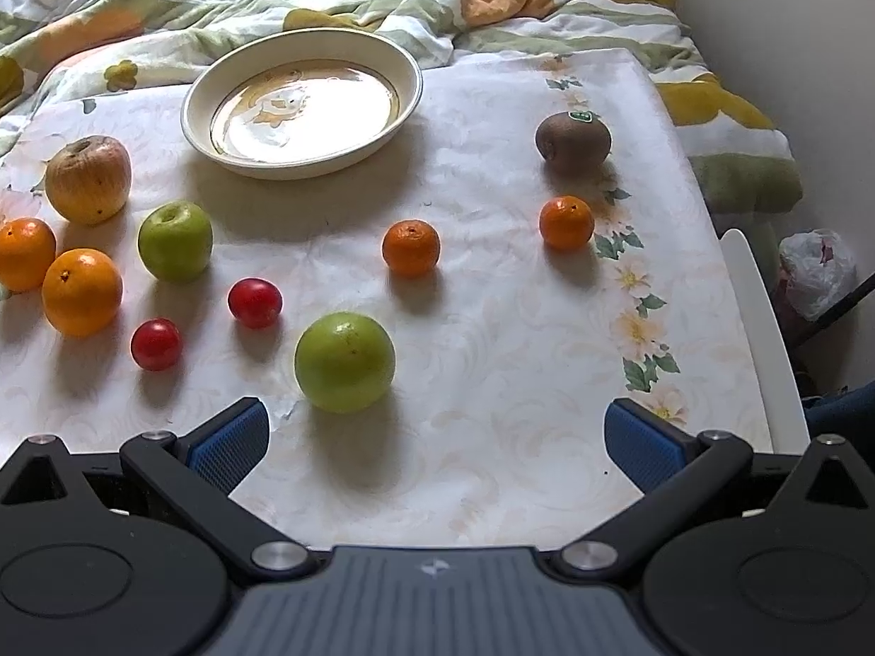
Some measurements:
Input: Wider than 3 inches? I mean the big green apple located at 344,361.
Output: no
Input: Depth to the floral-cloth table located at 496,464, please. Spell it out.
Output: ten inches
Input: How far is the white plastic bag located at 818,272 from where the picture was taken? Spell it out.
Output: twenty-seven inches
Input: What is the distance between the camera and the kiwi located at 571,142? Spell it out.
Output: fourteen inches
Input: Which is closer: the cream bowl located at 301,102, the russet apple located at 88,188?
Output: the russet apple
